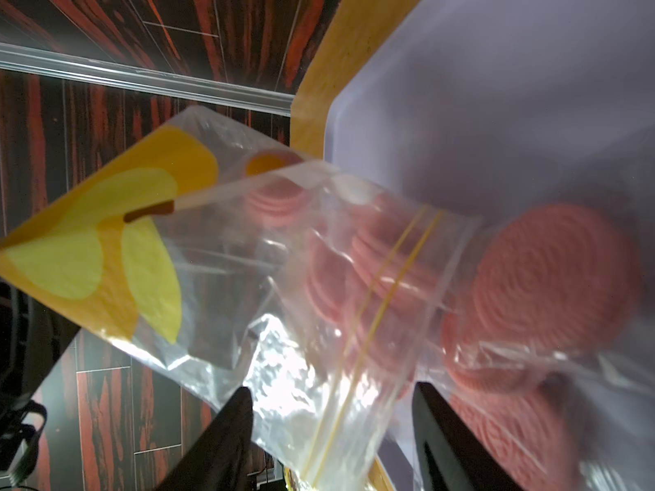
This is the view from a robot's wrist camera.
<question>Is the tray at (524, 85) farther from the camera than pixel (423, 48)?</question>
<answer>no</answer>
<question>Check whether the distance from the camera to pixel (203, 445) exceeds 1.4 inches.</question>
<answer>yes</answer>
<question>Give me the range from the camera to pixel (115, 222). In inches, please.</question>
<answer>4.9 inches</answer>
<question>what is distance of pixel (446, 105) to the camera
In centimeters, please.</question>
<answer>15.0 centimeters</answer>
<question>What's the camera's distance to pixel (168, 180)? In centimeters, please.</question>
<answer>14.2 centimeters</answer>
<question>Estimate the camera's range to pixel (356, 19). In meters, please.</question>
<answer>0.283 meters</answer>
